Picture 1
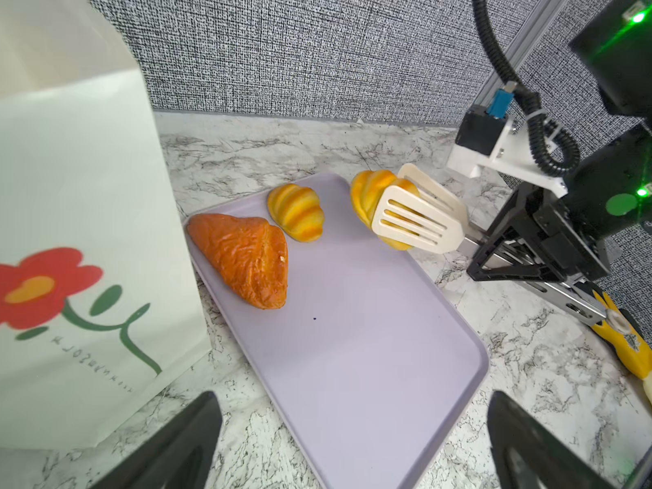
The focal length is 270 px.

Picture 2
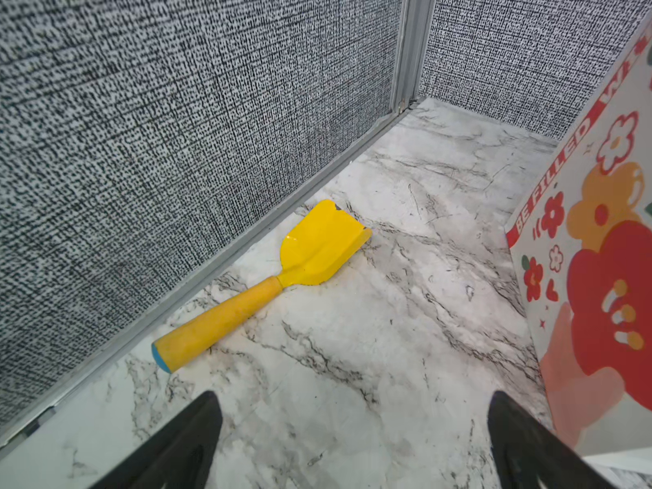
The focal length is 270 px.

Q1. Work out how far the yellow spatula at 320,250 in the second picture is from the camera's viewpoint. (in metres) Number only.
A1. 0.273

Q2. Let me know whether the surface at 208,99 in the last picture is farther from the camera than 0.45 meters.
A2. no

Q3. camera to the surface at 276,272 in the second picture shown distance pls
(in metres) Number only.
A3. 0.278

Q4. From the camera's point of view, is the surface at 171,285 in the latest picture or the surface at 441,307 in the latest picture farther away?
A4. surface at 171,285 in the latest picture

